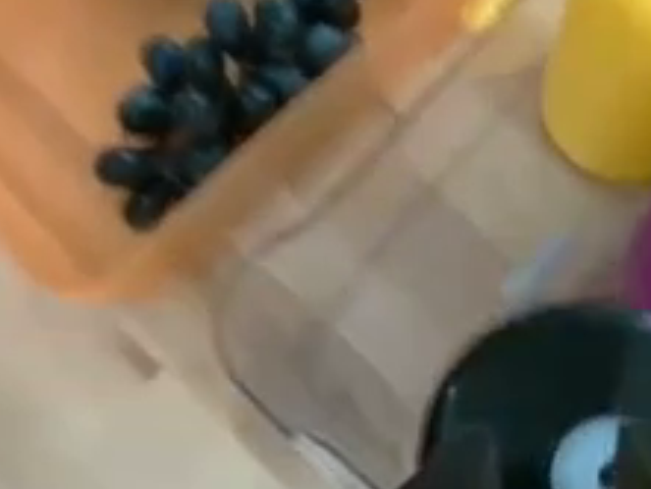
Would point x=89, y=107 be farther from the viewpoint than point x=649, y=469? Return a boolean. true
Calculate the distance from point x=443, y=213 to point x=198, y=63. ~4.5 in
Say how far point x=649, y=469 is from point x=178, y=260. ~12.7 in
